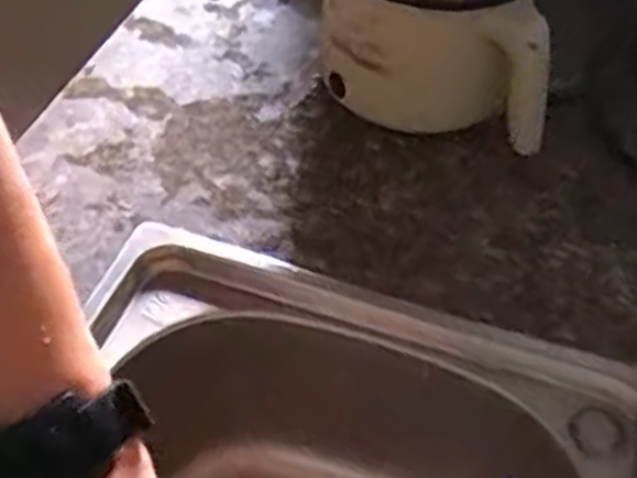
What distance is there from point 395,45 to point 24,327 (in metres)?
0.393

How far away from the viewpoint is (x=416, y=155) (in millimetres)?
696

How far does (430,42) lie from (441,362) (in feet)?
0.744

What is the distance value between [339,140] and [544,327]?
8.84 inches

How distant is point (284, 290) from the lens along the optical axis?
1.958ft

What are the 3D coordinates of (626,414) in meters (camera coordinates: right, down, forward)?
(0.189, 0.108, 0.543)

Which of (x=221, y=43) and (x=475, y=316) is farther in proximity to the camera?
(x=221, y=43)

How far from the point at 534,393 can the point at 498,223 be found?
0.509 ft

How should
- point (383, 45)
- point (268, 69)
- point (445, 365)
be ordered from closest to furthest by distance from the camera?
point (445, 365), point (383, 45), point (268, 69)

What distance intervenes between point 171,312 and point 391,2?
0.267 meters

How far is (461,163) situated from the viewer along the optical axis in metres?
0.700

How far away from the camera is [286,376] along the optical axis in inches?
24.99

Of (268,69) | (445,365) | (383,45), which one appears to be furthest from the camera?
(268,69)

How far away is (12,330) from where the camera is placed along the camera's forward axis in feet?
1.053

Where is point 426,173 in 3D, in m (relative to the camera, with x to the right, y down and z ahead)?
(0.085, -0.052, 0.691)

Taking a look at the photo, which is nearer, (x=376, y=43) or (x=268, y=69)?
(x=376, y=43)

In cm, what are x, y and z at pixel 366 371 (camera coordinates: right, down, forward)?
(3.3, 9.1, 60.5)

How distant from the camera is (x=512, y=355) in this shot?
0.573 m

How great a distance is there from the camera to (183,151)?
0.703 meters

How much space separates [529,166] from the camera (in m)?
0.699

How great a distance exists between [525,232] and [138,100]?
13.27 inches

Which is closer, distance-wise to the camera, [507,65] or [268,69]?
[507,65]

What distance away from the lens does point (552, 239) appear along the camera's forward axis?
2.143 feet
